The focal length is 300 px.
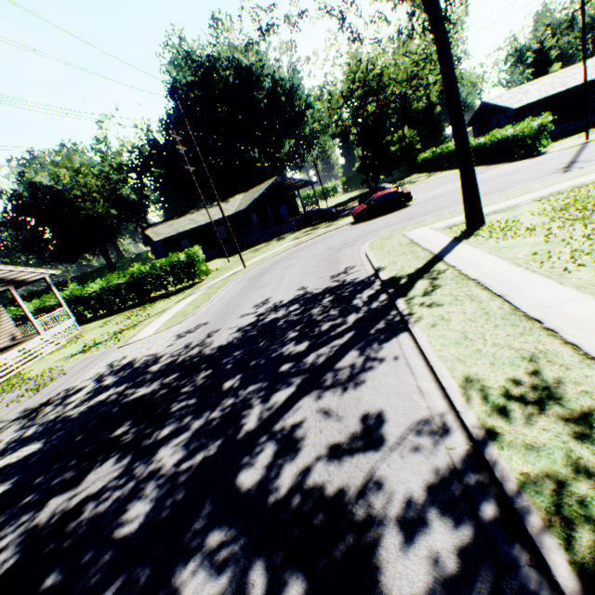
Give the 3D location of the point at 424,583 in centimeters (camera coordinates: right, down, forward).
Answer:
(121, 272, 283)

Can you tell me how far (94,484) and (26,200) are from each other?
69924 mm

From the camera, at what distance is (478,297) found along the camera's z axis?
7.12m

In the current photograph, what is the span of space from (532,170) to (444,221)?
11.0 m

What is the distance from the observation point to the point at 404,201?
24094mm

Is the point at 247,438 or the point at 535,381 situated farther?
the point at 247,438

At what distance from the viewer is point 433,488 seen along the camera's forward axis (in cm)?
359

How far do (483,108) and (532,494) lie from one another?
4893cm

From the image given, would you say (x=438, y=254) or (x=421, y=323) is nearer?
(x=421, y=323)

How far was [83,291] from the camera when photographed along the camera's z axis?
82.9ft

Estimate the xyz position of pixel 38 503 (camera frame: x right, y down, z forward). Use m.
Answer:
(-5.01, 3.99, 5.76)

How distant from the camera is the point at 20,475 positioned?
6.85m

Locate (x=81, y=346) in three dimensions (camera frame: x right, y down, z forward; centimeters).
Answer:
(-1267, 286, 1744)

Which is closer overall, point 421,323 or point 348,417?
point 348,417

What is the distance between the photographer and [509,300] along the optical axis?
21.5 ft

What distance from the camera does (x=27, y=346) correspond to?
18.6m

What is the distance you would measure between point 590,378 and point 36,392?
16.8 m

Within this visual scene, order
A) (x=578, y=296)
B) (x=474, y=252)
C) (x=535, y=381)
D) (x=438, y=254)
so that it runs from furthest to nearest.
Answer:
(x=438, y=254) → (x=474, y=252) → (x=578, y=296) → (x=535, y=381)

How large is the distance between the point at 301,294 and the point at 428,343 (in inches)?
267

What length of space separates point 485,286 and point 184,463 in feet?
25.6

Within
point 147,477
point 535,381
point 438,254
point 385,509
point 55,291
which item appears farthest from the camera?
point 55,291

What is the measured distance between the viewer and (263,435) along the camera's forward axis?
540 cm

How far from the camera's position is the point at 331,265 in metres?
15.1
